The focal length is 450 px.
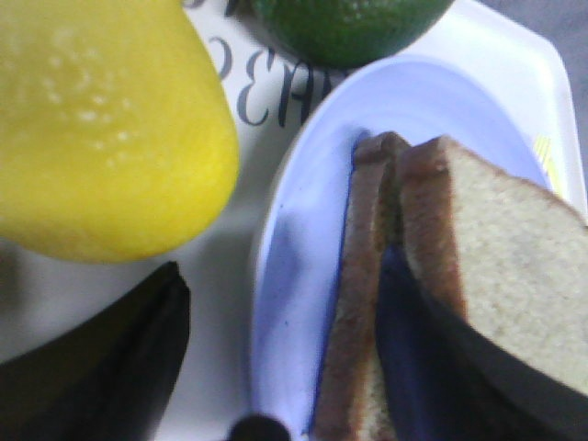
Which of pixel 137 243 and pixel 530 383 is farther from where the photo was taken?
pixel 137 243

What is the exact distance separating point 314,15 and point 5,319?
125mm

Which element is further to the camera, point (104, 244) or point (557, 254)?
point (557, 254)

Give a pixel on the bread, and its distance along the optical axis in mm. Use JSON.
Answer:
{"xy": [514, 267], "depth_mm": 163}

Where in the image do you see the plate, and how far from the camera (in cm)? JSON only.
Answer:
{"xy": [304, 275], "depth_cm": 16.3}

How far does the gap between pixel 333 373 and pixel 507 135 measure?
16.2 centimetres

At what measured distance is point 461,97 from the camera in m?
0.21

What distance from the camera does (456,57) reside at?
275 millimetres

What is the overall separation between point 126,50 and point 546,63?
35.2 cm

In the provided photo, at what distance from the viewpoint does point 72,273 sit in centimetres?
12.7

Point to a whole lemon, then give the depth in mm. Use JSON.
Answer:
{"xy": [101, 129], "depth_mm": 79}

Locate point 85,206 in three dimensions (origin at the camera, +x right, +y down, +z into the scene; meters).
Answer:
(-0.038, 0.001, 0.083)

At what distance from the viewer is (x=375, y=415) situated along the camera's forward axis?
0.13m

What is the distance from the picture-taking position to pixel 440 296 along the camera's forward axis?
0.14m

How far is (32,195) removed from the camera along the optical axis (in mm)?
79

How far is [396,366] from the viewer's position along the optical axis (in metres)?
0.11

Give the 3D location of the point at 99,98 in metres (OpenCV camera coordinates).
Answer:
(-0.034, -0.018, 0.079)

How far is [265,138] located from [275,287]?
0.06m

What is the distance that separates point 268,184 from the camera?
0.17m

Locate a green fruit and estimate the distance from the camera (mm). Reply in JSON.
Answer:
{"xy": [350, 24], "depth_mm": 150}
